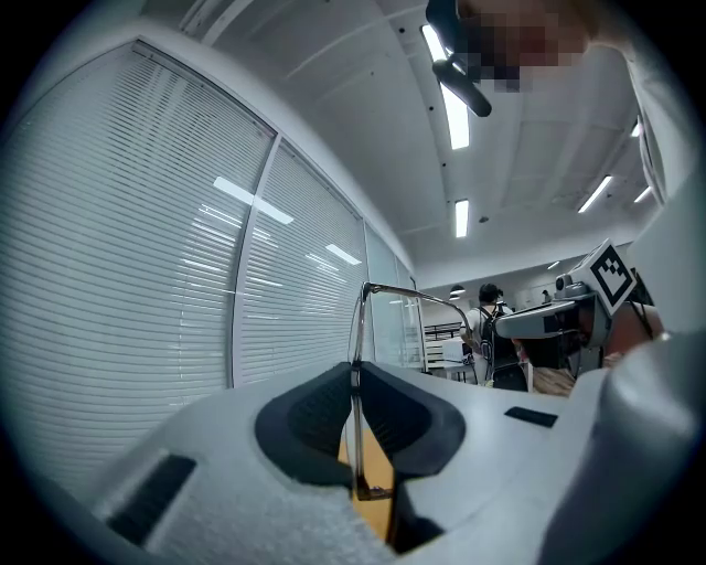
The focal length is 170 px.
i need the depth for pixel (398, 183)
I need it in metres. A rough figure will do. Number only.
2.5
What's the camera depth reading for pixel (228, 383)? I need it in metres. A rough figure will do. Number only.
0.4
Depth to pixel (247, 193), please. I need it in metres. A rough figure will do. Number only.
0.6
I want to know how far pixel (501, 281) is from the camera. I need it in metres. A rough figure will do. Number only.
3.7
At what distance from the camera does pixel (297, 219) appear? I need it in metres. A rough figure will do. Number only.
0.8
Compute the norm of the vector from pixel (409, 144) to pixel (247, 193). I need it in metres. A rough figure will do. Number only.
2.3
